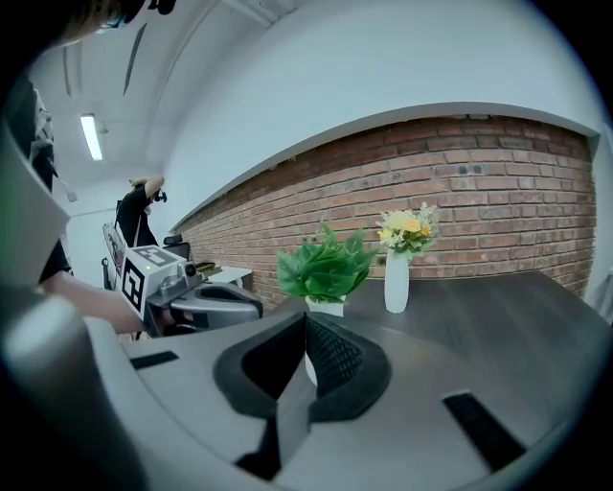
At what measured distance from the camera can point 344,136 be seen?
590mm

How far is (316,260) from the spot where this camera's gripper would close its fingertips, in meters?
0.07

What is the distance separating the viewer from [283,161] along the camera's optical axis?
2.606ft

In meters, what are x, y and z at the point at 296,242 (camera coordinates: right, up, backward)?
(-0.058, -0.003, -0.856)

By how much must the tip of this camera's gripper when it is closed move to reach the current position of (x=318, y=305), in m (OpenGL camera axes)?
(0.024, -0.037, -0.086)

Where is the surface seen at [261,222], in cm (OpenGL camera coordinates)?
(-31.9, 13.1, -98.7)

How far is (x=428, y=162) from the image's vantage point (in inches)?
17.24

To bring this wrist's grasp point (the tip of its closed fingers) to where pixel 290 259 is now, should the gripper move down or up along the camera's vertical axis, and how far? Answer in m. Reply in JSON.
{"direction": "up", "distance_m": 0.024}

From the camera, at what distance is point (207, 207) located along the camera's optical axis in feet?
4.69

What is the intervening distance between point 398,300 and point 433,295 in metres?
0.18

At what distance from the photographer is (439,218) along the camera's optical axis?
46.0 cm

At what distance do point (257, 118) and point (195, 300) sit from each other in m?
0.98

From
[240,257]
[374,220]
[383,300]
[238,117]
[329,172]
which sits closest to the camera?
[383,300]

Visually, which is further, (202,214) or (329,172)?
(202,214)

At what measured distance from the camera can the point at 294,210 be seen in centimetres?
82.1

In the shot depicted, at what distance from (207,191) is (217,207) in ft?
0.68

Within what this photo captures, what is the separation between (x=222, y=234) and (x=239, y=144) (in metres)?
0.87

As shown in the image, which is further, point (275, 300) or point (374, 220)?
point (275, 300)

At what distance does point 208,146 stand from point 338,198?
1.28m

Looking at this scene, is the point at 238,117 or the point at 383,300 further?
the point at 238,117

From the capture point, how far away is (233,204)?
3.724ft

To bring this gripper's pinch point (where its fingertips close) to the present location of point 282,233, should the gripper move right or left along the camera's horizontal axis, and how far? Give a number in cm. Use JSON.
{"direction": "left", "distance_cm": 14.6}

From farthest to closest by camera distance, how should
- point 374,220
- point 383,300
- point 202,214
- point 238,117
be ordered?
1. point 202,214
2. point 238,117
3. point 374,220
4. point 383,300

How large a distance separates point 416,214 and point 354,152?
1.256ft

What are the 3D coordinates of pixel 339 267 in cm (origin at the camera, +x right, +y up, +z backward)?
(3.9, -2.9, -16.3)

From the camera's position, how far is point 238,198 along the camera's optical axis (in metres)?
1.08

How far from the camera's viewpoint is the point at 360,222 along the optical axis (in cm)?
64.1
